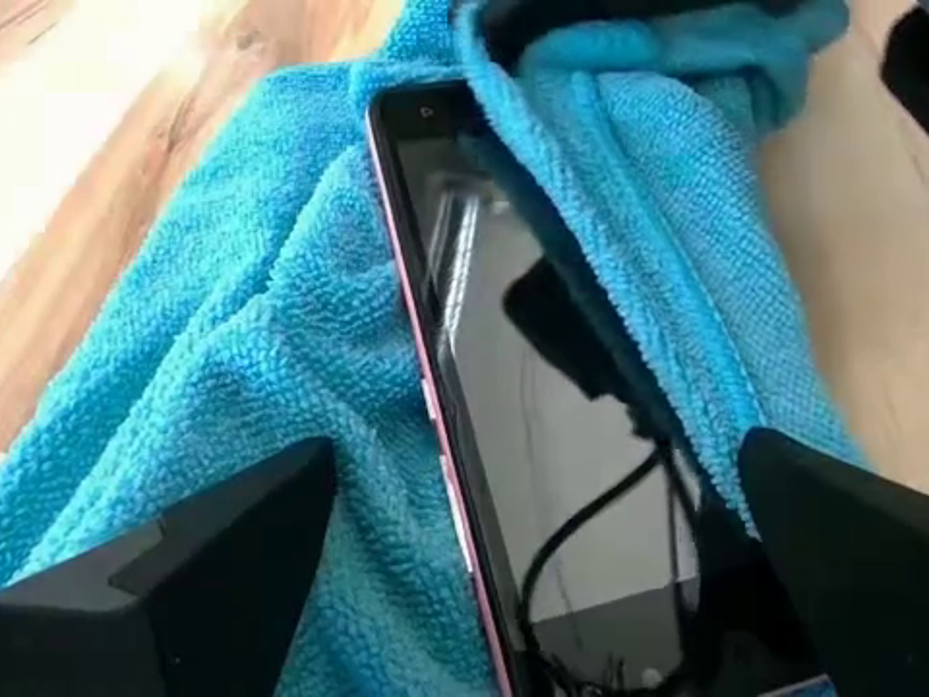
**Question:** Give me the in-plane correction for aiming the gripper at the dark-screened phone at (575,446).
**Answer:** right by 6mm, then up by 5mm

